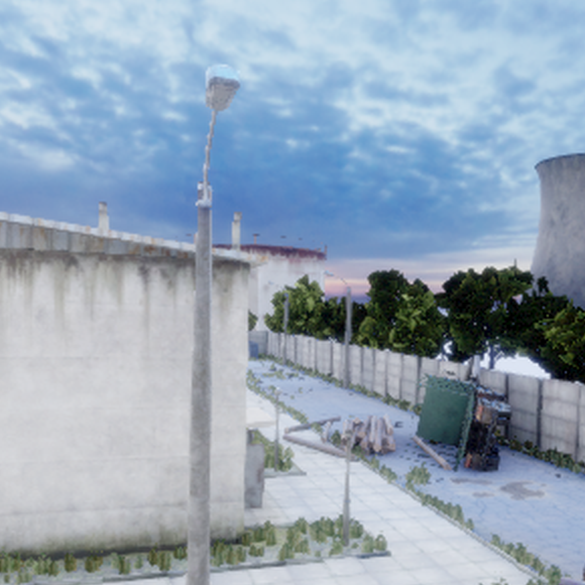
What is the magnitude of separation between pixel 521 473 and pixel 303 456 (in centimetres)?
974

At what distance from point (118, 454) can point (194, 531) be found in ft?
19.0

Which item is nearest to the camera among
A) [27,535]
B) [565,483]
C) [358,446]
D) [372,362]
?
[27,535]

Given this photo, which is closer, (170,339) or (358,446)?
(170,339)

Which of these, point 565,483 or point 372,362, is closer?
point 565,483

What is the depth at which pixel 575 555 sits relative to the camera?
56.0ft

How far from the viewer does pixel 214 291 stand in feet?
58.8

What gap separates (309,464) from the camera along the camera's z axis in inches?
1088

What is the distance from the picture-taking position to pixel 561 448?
1158 inches

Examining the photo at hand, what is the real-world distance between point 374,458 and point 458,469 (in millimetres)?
3804

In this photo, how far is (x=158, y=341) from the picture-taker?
17526 mm

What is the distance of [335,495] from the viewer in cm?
2296

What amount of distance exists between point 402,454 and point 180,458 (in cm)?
1527

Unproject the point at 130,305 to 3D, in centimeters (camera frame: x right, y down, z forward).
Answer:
(-419, 47, 1739)

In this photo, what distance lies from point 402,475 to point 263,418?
7.96 metres

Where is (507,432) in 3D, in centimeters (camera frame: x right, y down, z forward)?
(1183, 781, 3387)

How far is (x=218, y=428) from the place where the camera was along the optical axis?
58.5ft

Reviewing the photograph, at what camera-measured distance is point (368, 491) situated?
23.5 metres

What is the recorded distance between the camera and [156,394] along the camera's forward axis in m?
17.5

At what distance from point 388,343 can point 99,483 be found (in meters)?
37.3

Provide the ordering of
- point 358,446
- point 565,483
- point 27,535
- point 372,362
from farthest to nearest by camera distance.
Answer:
1. point 372,362
2. point 358,446
3. point 565,483
4. point 27,535

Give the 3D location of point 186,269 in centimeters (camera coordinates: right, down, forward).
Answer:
(-276, -49, 1776)
